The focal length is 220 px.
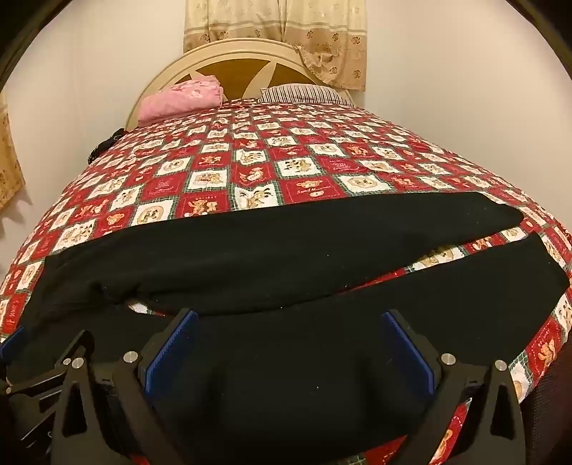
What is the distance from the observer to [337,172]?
387 mm

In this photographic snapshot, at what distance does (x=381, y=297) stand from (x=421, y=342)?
11.4cm

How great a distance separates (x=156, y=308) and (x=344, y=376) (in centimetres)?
17.2

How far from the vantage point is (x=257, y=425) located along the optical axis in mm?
101

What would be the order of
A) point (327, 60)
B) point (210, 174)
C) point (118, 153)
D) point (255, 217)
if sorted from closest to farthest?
point (255, 217) < point (210, 174) < point (118, 153) < point (327, 60)

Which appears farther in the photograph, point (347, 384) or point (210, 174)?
point (210, 174)

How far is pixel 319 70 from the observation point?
1.273 metres

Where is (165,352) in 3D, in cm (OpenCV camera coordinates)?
(-4.9, 4.2, 7.1)

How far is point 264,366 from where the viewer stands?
0.134 meters

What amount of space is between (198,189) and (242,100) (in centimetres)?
138.6

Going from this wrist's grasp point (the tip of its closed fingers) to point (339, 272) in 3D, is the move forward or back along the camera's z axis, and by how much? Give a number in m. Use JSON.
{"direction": "forward", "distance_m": 0.075}

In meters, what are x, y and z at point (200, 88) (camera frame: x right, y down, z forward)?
(-0.573, -1.021, 1.071)

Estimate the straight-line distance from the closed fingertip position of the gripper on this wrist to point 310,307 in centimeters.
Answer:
5.6

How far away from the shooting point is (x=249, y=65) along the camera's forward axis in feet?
3.956

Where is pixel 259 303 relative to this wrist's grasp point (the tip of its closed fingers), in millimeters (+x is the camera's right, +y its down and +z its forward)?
(-26, 12, 53)

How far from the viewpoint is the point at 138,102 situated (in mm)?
1179

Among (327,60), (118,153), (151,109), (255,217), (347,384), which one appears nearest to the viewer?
(347,384)

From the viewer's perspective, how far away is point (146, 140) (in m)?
0.684

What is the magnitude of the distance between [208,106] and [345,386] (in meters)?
1.469

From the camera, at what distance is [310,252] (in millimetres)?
216

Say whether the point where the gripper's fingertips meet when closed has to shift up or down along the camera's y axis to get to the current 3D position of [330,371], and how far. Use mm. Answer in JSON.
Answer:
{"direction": "down", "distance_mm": 47}

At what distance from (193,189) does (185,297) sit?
0.767ft

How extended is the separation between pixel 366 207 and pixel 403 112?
1922 millimetres

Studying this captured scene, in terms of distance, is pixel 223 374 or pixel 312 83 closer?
pixel 223 374

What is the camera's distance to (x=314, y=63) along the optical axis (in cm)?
123.8

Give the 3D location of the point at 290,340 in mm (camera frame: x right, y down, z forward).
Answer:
(1, 68, 152)

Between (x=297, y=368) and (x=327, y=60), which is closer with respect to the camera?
(x=297, y=368)
